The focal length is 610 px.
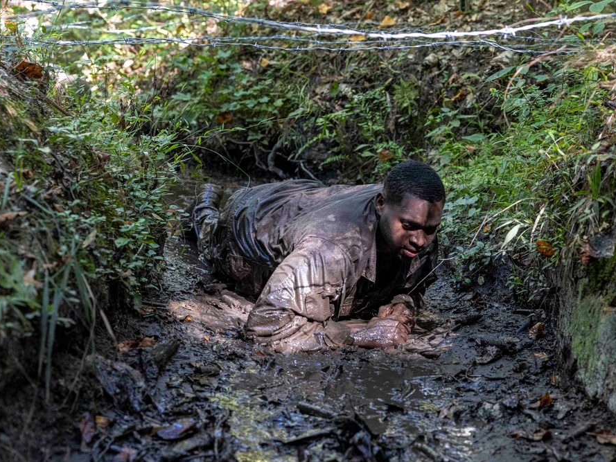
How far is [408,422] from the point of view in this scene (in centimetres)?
318

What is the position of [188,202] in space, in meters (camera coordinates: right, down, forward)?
(-1.36, -0.32, 6.91)

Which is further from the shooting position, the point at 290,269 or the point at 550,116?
the point at 550,116

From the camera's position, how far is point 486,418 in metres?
3.21

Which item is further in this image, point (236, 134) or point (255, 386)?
point (236, 134)

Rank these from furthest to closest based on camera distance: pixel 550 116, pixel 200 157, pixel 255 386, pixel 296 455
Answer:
pixel 200 157 > pixel 550 116 > pixel 255 386 > pixel 296 455

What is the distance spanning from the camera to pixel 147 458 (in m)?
2.73

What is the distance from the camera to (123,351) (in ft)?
11.3

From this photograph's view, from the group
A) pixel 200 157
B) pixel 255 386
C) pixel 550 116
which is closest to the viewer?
pixel 255 386

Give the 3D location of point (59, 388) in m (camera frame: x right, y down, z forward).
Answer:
(-1.14, 0.72, 2.80)

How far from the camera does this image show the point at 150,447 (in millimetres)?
2812

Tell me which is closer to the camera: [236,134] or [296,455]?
[296,455]

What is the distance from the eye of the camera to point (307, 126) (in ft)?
26.0

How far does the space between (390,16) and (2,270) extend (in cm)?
698

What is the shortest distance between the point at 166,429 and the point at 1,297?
100 centimetres

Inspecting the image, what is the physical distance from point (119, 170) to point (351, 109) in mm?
4365

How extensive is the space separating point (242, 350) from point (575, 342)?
201 centimetres

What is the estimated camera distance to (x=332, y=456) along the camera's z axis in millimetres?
2829

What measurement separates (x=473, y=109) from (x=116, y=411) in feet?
17.5

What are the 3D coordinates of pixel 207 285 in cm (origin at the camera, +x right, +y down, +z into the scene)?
(-85, 46, 514)

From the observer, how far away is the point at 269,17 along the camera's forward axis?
9242 mm

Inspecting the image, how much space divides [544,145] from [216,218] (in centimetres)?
306

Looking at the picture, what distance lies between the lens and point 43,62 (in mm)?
4677
